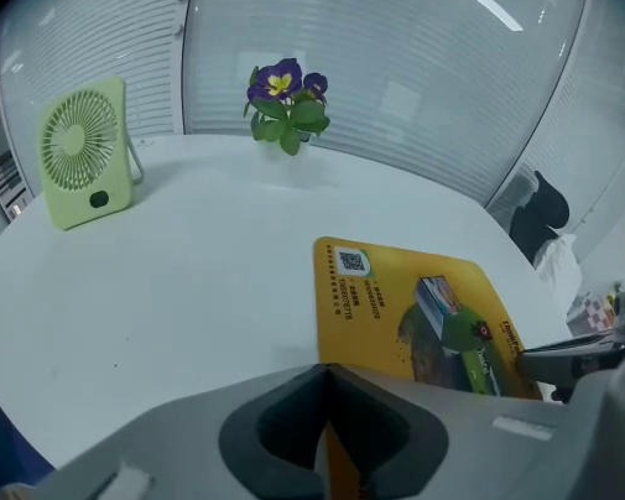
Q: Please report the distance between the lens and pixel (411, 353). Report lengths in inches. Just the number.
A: 4.4
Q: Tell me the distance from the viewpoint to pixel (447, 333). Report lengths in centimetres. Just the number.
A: 12.6
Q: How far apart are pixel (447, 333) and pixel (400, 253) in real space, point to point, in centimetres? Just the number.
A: 9.7
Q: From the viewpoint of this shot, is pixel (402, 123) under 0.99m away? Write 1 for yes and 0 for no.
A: 1
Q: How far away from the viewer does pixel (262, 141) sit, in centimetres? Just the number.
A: 18.5
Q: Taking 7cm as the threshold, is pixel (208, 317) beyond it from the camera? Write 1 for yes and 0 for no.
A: 1
